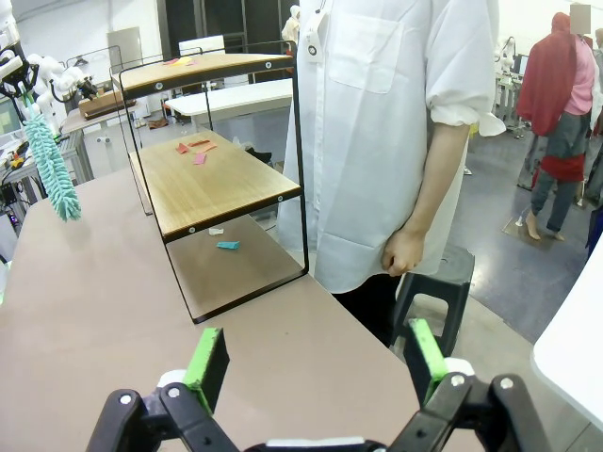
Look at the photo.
- Which one's further back, pixel column 17, row 230 or pixel column 125, row 275?
- pixel column 17, row 230
- Need depth of the white shirt located at column 377, row 141 from the camera. (in mm) A rough figure will do.
- roughly 592 mm
- Please compute the straight-line distance between pixel column 17, row 230 and the white shirt located at column 377, row 141. (in mm) A rough figure will do.
- roughly 2665 mm
- how far away is pixel column 165, row 431 from pixel column 125, row 275
(in mm) A rough figure will do.
- roughly 570 mm
- How far does the camera sit from pixel column 447, row 282, in mm? A rough figure will do.
- roughly 1155 mm
- Looking at this photo, what's the depth of pixel column 165, row 431, in mm? A rough figure will do.
- roughly 93 mm
- Pixel column 349, row 234 is how far from pixel column 260, row 275, in mm? A rough figure will do.
- roughly 227 mm
- Depth-wise, pixel column 349, row 234 or pixel column 260, row 275: which comes first?
- pixel column 260, row 275
